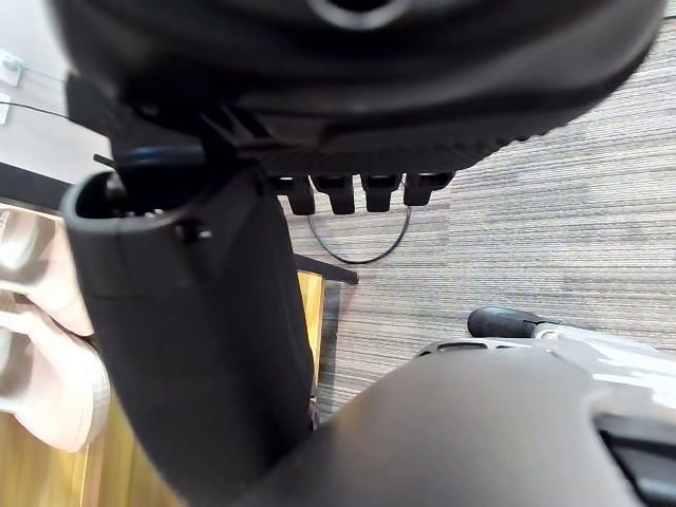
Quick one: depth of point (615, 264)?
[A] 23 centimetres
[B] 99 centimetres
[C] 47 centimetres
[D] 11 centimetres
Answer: C
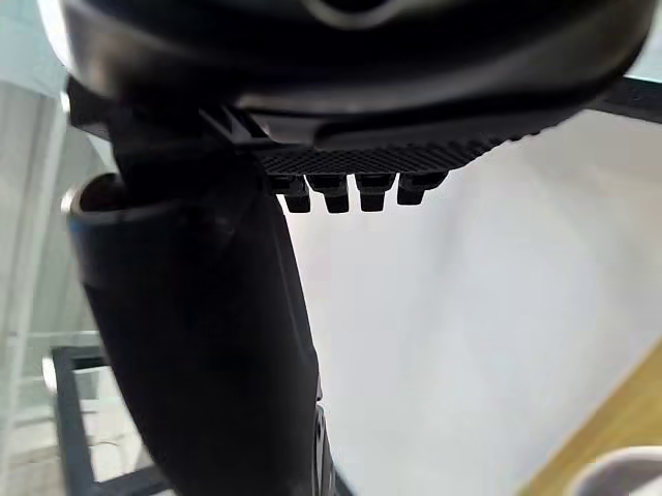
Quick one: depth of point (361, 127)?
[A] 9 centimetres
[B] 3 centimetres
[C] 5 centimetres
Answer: C
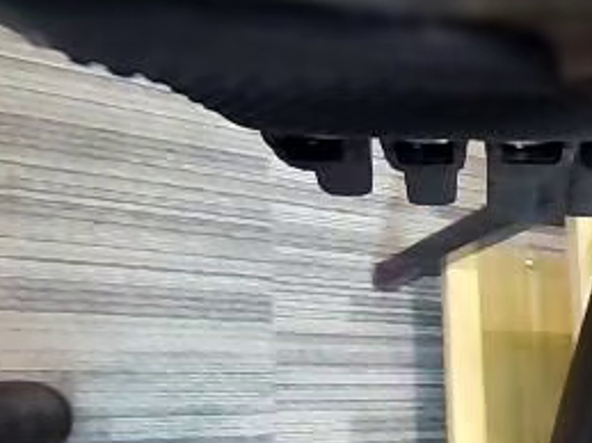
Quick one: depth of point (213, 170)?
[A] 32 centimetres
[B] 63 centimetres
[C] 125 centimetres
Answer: B
